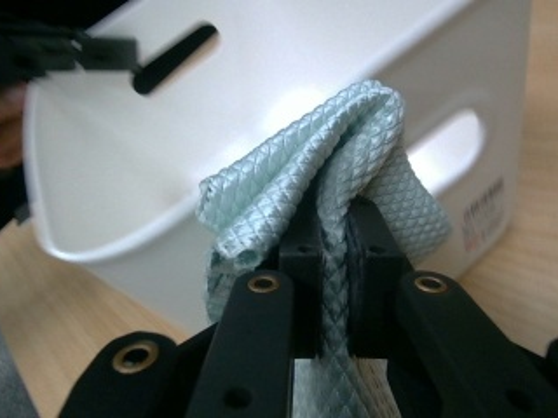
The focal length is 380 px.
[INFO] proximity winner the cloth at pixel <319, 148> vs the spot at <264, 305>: spot at <264, 305>
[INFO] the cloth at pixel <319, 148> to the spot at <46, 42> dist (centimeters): 23.7
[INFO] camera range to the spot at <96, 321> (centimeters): 30.6
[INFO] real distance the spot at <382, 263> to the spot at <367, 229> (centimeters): 1.2
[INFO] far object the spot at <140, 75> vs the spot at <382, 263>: spot at <140, 75>
